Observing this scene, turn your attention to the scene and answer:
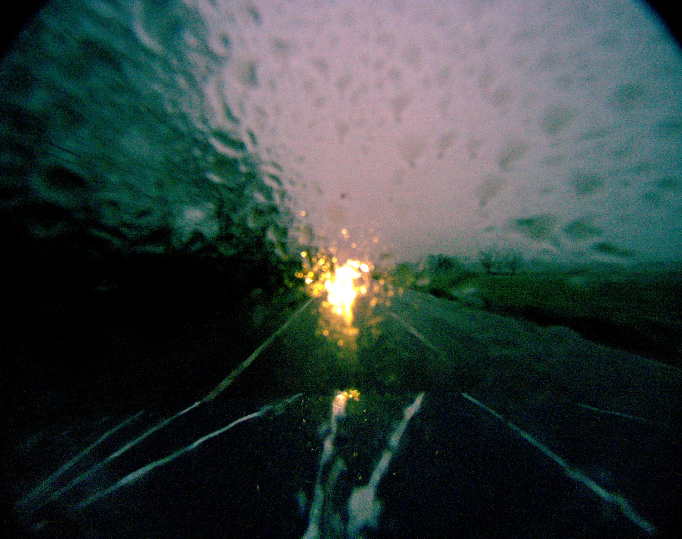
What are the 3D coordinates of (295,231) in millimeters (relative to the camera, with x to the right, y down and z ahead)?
(-12249, -10641, 63102)

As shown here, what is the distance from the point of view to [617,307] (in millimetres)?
18101

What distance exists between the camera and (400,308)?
9919mm

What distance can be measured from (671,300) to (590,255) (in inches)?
1377

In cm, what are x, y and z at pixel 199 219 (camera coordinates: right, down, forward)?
(-1264, -462, 2112)

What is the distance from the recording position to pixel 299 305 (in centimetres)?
1255

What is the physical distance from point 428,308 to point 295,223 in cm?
2026

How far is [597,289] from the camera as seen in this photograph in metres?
33.8

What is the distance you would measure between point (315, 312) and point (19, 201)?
1087cm

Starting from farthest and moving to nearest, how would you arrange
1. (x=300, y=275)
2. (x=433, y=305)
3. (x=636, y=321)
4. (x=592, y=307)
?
(x=300, y=275) → (x=592, y=307) → (x=636, y=321) → (x=433, y=305)

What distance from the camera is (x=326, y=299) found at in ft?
45.1

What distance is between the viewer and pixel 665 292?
30589 millimetres

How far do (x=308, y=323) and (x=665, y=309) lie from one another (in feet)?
86.7

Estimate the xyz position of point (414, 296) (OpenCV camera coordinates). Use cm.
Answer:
(432, 145, 1433)

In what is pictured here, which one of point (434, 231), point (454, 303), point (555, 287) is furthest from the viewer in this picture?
point (555, 287)

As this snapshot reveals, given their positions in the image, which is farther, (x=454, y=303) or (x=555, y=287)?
(x=555, y=287)

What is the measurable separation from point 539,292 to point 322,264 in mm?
57971

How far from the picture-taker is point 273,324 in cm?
814

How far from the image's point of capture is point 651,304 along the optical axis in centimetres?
1958

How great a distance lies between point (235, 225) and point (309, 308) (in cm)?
1529

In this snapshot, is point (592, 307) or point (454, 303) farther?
point (592, 307)

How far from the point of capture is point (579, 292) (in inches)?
1146

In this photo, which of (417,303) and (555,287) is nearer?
(417,303)
